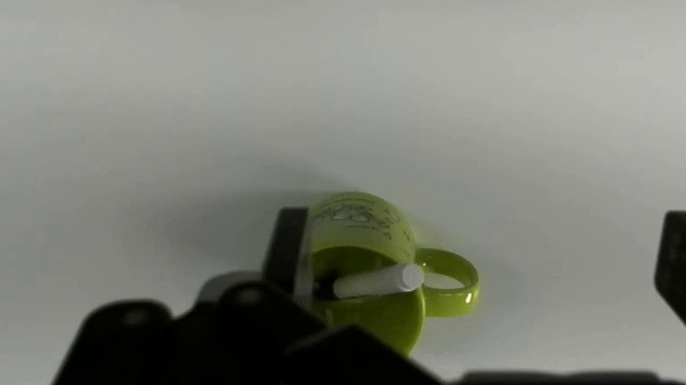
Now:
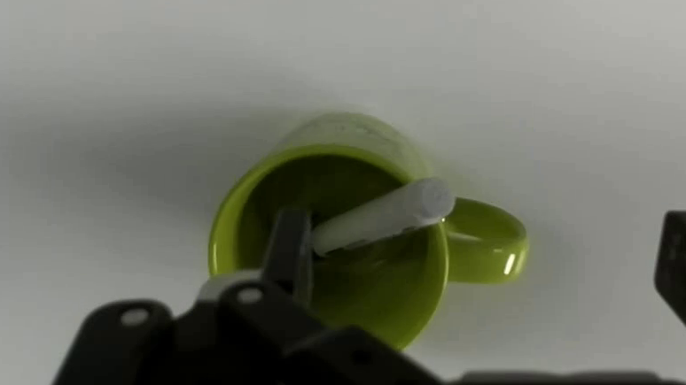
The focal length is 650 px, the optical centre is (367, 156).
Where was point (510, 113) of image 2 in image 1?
[469, 187]
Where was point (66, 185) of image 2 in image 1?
[152, 253]
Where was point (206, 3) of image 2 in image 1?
[247, 122]
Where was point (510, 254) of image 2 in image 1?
[468, 293]
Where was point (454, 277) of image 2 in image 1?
[428, 315]
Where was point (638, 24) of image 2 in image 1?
[556, 121]
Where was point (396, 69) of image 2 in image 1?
[386, 160]
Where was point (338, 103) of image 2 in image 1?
[345, 186]
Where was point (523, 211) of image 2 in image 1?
[480, 260]
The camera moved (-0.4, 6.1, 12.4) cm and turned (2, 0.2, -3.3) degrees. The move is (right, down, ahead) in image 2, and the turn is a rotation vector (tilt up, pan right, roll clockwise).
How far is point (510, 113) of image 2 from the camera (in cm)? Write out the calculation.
Same point in image 1: (469, 187)
Lens distortion: small
With the camera's turn undone = (469, 187) rotated by (-2, -0.2, 3.3) degrees = (464, 216)
Parallax in y = 216 - 113 = 103 px
Pixels from centre = 216 - 156 = 60 px
Depth = (focal length * move down - pixels from centre * move ahead) / parallax = (650 * 6.1 - 60 * 12.4) / 103 = (3965 - 744) / 103 = 3221 / 103 = 31.3 cm
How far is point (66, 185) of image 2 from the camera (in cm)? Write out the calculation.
Same point in image 1: (152, 253)
Lens distortion: small
With the camera's turn undone = (152, 253) rotated by (-2, -0.2, 3.3) degrees = (142, 264)
Parallax in y = 264 - 185 = 79 px
Pixels from centre = 264 - 156 = 108 px
Depth = (focal length * move down - pixels from centre * move ahead) / parallax = (650 * 6.1 - 108 * 12.4) / 79 = (3965 - 1339.2) / 79 = 2625.8 / 79 = 33.2 cm
